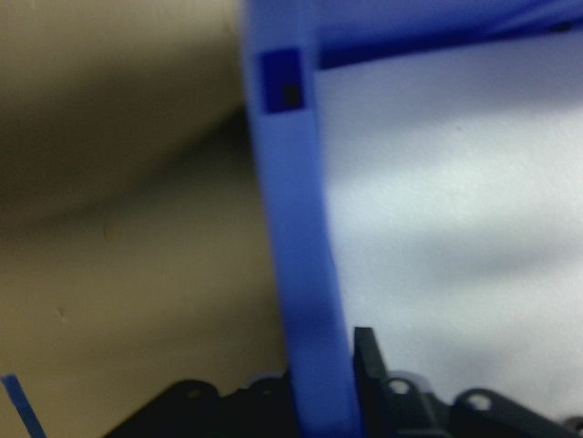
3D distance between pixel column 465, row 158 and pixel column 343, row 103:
2.4 inches
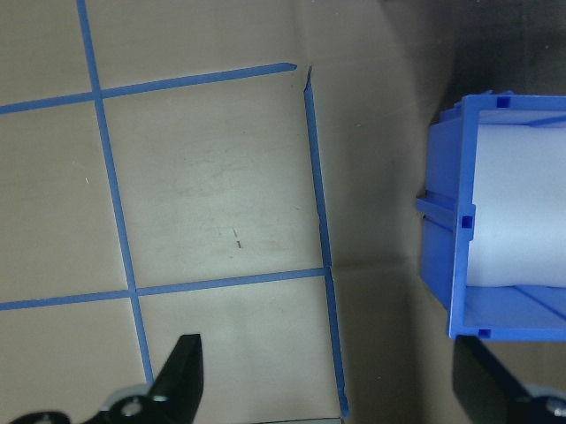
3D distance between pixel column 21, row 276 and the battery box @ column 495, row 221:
21.9 inches
